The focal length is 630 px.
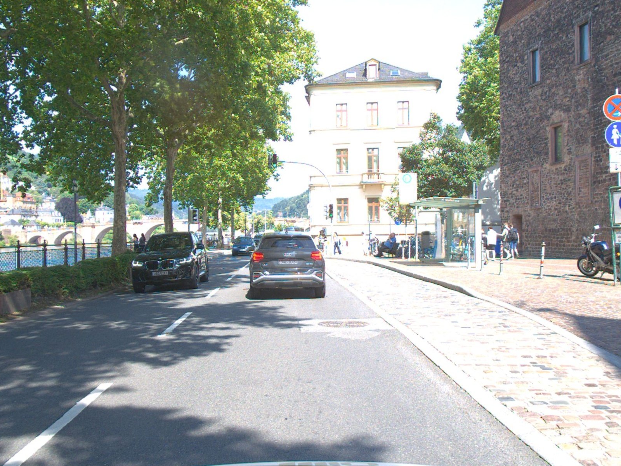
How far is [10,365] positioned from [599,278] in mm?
13911

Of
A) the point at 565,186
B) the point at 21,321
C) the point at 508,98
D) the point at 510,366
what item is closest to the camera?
the point at 510,366

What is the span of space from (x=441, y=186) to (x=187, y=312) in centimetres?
1938

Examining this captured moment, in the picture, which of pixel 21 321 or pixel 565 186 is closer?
pixel 21 321

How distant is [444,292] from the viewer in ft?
48.0

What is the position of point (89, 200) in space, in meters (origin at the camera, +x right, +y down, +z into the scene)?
(-12.20, -1.70, 34.37)

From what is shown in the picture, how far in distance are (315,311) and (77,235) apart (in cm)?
1930

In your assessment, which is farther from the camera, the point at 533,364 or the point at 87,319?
the point at 87,319

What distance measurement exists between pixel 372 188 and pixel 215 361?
48081 mm

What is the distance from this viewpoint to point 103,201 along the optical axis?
1488 inches

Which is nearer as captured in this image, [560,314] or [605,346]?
[605,346]

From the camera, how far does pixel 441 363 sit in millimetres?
7104

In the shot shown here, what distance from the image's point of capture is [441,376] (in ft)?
22.0

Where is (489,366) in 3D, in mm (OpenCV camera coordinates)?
(1977, 1405, 6987)

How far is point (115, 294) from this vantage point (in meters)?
18.1

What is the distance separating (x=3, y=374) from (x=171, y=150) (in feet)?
98.7

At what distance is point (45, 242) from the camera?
2537 centimetres

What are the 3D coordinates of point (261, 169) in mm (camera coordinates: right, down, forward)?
(-4641, -5749, 59063)

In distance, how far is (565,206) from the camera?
34.4 m

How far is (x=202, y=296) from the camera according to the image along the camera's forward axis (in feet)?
51.5

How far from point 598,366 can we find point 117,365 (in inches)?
215

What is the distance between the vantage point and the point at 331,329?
9631mm

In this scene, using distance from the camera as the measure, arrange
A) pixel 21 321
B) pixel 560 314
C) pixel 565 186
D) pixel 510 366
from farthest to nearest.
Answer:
1. pixel 565 186
2. pixel 21 321
3. pixel 560 314
4. pixel 510 366
